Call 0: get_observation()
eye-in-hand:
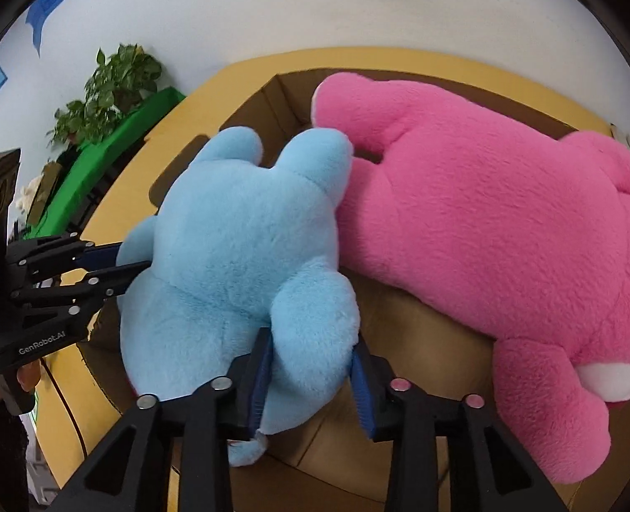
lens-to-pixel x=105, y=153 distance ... 65.8 centimeters
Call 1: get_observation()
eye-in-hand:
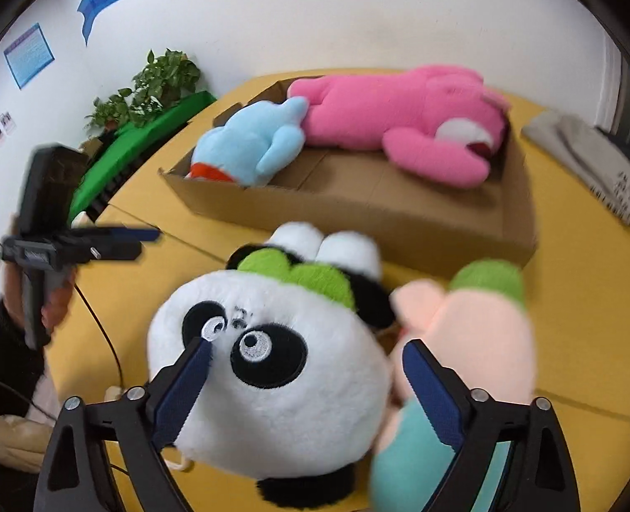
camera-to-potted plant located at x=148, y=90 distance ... 87.5 centimeters
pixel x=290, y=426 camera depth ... 10.1 centimeters
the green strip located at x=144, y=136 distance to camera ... 89.7 centimeters
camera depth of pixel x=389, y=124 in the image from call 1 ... 28.7 centimeters
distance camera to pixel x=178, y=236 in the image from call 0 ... 10.7 centimeters
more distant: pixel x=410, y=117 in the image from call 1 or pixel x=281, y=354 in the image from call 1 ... pixel x=410, y=117 in the image from call 1
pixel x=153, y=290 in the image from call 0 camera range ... 11.0 centimeters
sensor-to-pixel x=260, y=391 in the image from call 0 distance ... 7.7 centimeters
